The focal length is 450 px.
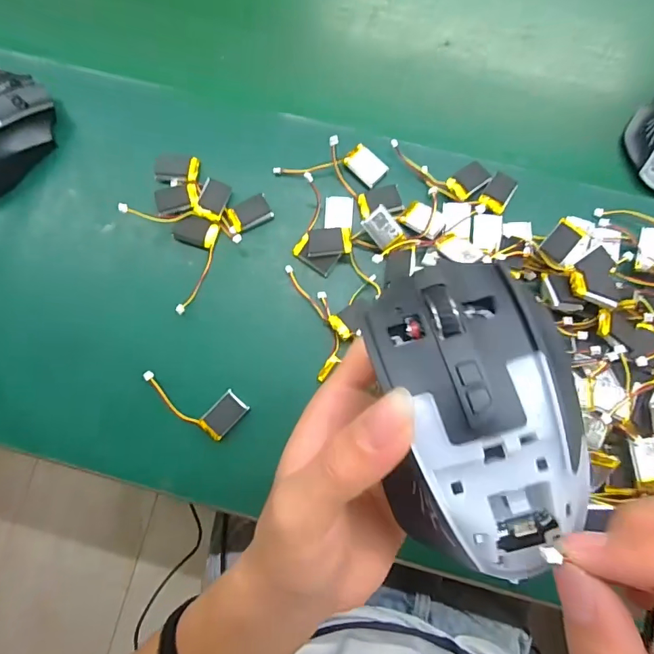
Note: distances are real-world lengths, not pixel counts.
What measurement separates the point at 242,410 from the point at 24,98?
0.291m

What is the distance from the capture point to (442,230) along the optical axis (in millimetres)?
328

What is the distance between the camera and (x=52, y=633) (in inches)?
39.20

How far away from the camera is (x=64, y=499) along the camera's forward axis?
41.22 inches

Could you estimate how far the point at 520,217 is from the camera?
407 millimetres

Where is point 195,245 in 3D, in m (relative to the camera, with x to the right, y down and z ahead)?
(-0.099, -0.061, 0.337)

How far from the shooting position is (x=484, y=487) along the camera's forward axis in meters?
0.147

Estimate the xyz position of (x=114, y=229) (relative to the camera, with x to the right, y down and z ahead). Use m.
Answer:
(-0.165, -0.075, 0.348)

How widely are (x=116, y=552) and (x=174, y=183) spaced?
3.388 ft

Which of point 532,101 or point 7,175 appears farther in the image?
point 532,101

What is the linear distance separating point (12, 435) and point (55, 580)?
37.66 inches

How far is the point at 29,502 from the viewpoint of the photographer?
1.057m

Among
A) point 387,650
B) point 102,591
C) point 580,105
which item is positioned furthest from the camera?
point 102,591

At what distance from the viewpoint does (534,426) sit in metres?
0.144

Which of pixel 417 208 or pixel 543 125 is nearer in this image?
pixel 417 208

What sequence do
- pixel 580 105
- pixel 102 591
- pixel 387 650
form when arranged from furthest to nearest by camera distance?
pixel 102 591, pixel 580 105, pixel 387 650

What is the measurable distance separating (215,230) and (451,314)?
234 millimetres

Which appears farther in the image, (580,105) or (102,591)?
(102,591)

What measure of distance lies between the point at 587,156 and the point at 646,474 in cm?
25.2

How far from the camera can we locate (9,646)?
100.9 cm

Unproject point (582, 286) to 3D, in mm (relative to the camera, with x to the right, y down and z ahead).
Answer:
(165, -26, 290)

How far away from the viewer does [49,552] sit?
1.042 metres

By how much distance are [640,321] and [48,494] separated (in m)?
1.204
